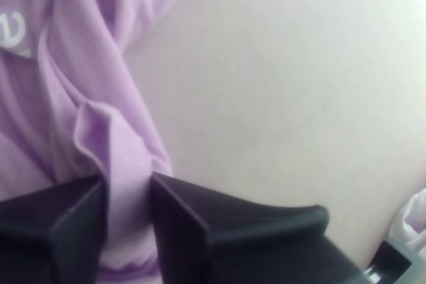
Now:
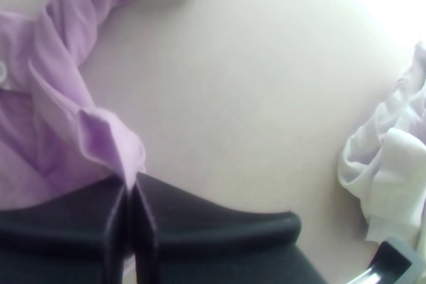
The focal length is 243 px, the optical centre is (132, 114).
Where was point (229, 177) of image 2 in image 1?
hidden
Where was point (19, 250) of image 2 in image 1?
on the gripper
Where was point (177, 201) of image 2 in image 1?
on the gripper
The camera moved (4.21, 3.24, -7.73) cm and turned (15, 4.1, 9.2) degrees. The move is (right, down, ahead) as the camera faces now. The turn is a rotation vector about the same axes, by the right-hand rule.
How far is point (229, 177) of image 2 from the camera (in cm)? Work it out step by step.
Same point in image 1: hidden, so can't triangulate
Estimated depth ≈ 18.2 cm
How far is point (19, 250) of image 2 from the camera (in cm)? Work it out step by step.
Same point in image 1: it moves with the camera, so can't triangulate
Estimated depth ≈ 3.6 cm
